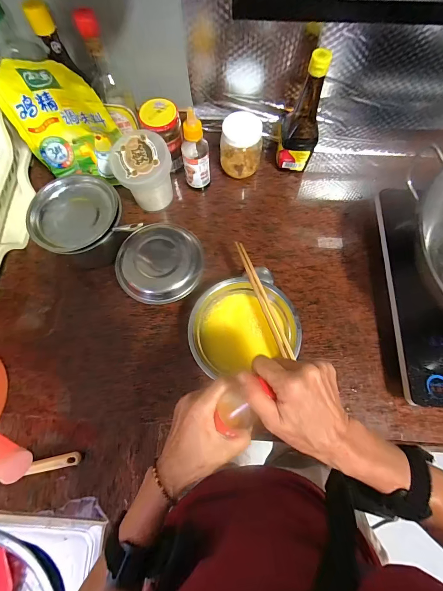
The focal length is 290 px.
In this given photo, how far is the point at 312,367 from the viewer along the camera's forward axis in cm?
26.4

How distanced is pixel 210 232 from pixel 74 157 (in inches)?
11.83

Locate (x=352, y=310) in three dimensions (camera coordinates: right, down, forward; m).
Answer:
(0.239, 0.027, 0.532)

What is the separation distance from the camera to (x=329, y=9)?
46.1cm

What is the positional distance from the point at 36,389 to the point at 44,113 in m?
0.47

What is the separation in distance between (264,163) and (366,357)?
442 millimetres

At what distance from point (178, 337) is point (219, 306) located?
90mm

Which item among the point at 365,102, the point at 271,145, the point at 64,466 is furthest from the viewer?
the point at 271,145

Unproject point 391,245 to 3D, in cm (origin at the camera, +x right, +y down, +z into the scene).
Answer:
(30.0, -8.7, 51.6)

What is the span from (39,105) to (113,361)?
45.3cm

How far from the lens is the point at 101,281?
0.53 m

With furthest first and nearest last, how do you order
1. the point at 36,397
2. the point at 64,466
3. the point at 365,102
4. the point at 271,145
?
the point at 271,145, the point at 365,102, the point at 36,397, the point at 64,466

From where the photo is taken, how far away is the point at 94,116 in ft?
1.62

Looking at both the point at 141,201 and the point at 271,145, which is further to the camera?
the point at 271,145

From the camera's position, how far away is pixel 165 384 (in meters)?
0.48

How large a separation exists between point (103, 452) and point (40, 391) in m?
0.15

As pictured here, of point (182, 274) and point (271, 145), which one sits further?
point (271, 145)

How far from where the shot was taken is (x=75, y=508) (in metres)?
0.44

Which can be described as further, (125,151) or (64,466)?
(125,151)

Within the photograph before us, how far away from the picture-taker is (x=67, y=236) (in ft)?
1.60

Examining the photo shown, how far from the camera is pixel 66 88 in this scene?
0.46 meters

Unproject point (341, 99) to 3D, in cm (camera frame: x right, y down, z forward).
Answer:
(22.5, -36.9, 55.0)

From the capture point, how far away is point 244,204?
59.7 centimetres
